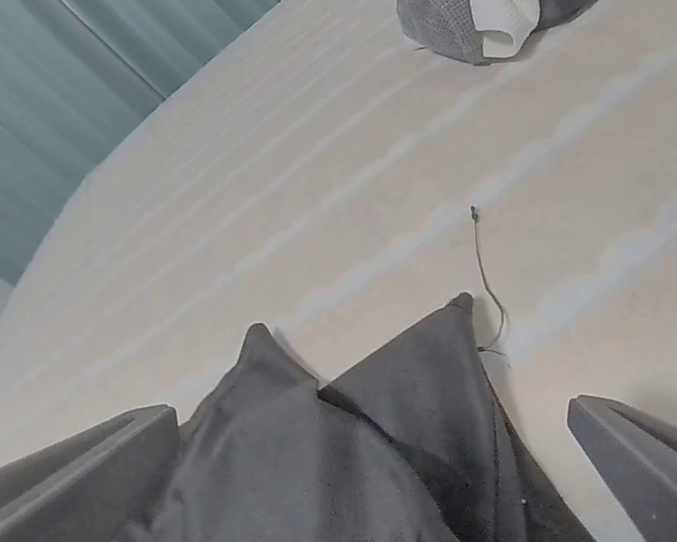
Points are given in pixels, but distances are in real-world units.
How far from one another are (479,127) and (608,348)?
0.497ft

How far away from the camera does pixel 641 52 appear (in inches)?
7.06

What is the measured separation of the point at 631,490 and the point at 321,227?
0.23 metres

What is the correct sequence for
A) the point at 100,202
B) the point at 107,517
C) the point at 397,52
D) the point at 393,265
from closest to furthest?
1. the point at 107,517
2. the point at 393,265
3. the point at 397,52
4. the point at 100,202

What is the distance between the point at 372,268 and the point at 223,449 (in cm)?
12.5

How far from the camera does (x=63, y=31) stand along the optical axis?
52.66 inches

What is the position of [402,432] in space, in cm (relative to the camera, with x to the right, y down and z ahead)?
(2.4, 6.2, 16.0)

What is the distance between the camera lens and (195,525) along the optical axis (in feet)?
0.67

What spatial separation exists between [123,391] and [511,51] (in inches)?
15.30

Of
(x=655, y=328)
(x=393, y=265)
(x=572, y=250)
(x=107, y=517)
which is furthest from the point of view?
(x=393, y=265)

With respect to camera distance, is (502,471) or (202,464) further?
(202,464)

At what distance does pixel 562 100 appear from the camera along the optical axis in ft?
0.66

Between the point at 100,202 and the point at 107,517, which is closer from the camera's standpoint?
the point at 107,517

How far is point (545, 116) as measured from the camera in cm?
20.5

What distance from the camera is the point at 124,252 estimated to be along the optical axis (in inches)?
21.35

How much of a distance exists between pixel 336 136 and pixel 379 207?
4.55 inches

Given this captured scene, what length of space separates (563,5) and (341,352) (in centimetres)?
25.6

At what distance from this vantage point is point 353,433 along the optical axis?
17.0 cm

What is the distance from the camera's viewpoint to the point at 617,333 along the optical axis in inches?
5.27

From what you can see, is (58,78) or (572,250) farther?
(58,78)

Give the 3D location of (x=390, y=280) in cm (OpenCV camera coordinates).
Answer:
(2.6, 0.5, 21.8)

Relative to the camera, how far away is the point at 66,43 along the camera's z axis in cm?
137.3

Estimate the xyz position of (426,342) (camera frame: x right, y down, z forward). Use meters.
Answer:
(0.035, 0.029, 0.170)
